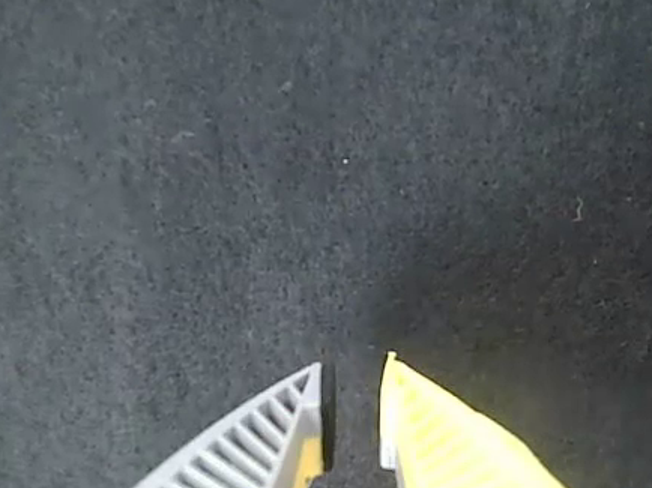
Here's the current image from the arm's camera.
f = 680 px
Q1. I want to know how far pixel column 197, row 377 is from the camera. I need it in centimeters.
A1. 14.4 cm

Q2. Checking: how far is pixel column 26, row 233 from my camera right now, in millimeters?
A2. 144 mm

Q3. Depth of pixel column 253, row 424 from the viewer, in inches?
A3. 4.3 in

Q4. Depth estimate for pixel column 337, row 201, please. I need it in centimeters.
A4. 13.6 cm

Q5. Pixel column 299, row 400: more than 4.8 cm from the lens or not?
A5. Yes

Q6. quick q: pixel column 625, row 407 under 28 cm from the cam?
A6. Yes

